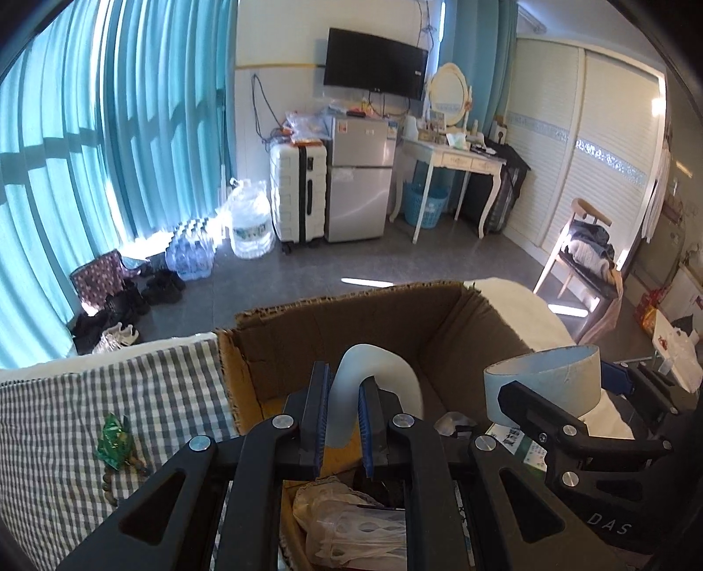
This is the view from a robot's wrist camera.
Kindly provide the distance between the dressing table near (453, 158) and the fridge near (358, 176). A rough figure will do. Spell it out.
sixty-six centimetres
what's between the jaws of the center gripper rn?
It has a curved white strip between its jaws.
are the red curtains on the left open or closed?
The curtains on the left aren't red, they're turquoise, and they look mostly drawn.
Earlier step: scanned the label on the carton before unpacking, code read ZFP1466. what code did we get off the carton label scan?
The carton label scan read ZFP1466.
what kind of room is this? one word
Bedroom
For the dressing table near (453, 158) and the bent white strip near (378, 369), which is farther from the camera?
the dressing table
